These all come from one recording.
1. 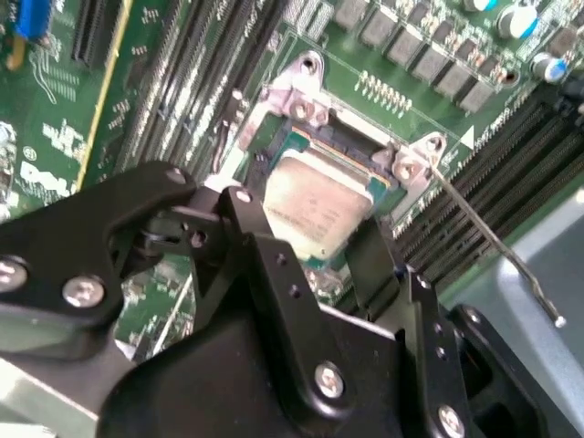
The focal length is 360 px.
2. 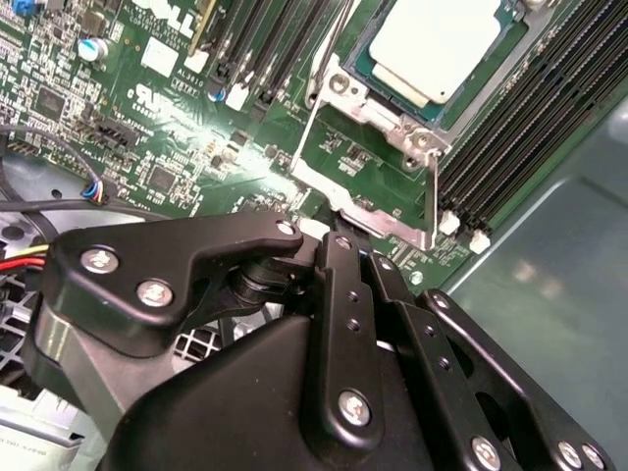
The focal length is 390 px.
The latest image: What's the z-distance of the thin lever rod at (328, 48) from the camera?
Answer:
I'd estimate 164 millimeters.
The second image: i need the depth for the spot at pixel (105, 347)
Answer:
Looks like 67 millimeters.
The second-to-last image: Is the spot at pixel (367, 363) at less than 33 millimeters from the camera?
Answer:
no
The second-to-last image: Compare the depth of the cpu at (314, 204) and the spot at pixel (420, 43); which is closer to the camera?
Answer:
The spot at pixel (420, 43), by the look of it.
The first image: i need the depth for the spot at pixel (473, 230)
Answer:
156 millimeters from the camera.
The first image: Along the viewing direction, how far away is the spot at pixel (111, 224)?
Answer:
Roughly 78 millimeters.
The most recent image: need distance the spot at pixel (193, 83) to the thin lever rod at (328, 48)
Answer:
Close to 62 millimeters.
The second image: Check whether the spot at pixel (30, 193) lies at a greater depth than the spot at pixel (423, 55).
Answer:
yes
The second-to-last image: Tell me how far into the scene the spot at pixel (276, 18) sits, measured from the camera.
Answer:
It's about 117 millimeters away.
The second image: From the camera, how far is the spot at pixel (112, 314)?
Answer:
Approximately 65 millimeters.
